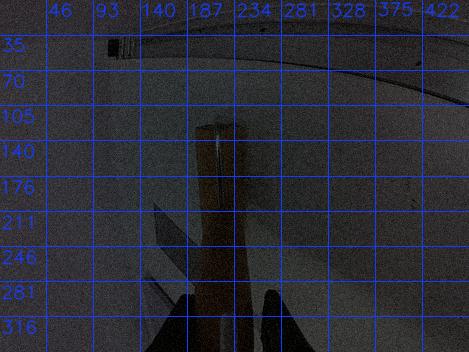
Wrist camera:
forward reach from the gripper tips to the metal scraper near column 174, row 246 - 6.9 in
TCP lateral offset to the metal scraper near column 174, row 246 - left by 2.7 in
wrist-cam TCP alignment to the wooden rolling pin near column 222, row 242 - left by 0.1 in and up by 0.5 in
